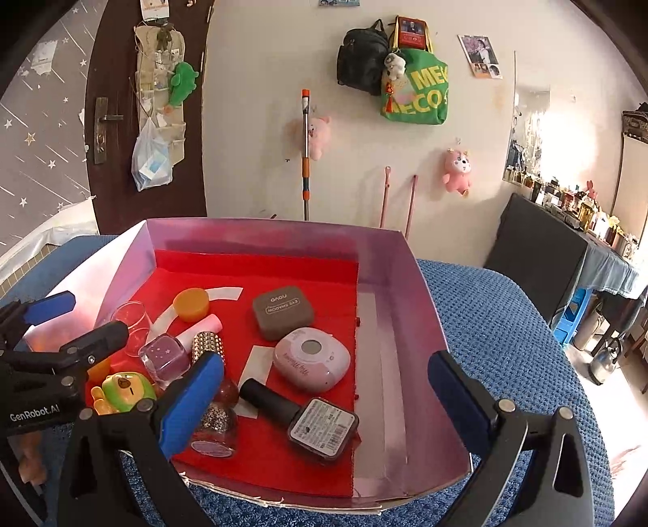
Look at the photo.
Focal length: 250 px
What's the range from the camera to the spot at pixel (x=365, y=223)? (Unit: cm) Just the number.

133.4

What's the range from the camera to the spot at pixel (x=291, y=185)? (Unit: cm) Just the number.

127.5

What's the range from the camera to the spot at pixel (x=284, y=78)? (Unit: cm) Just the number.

93.8

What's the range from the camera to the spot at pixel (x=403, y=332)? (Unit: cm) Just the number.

19.1

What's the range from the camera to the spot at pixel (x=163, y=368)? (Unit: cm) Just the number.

14.5

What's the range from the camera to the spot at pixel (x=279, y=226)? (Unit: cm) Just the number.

24.7

